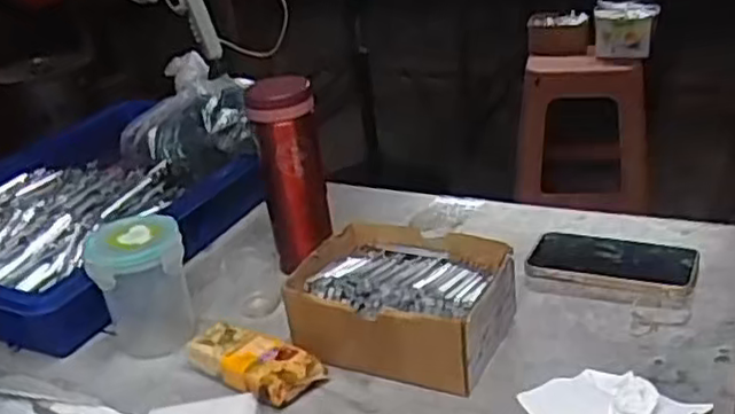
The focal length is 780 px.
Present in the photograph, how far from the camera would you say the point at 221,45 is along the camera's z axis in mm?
2096

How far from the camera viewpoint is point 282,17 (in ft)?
6.925

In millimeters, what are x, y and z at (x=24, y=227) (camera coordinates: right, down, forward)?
(-315, 20, 727)

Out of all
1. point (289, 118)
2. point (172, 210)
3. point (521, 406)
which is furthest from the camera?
point (172, 210)

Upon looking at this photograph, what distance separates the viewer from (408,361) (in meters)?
0.582

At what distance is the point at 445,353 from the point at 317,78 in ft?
5.882

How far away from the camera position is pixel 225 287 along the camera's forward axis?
2.305ft

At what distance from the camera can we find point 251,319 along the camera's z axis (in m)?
0.703

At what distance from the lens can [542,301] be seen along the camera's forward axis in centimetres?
67.1

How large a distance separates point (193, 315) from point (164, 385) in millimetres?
85

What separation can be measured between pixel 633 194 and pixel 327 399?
143.5 cm

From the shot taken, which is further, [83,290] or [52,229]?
[52,229]

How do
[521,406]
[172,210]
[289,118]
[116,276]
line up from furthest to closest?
[172,210] > [289,118] > [116,276] > [521,406]

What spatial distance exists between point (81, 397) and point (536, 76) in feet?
4.366

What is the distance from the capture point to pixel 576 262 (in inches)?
27.33

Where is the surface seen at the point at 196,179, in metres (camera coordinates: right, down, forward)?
(-0.183, -0.029, 0.845)

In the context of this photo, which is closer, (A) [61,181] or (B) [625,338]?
(B) [625,338]

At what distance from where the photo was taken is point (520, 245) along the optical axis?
30.76 inches

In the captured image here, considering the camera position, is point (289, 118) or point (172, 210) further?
point (172, 210)

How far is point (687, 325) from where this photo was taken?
0.603 metres

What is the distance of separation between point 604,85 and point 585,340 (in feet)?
3.991

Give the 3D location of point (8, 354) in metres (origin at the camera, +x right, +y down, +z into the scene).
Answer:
(-0.310, 0.129, 0.678)

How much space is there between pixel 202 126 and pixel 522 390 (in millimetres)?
451
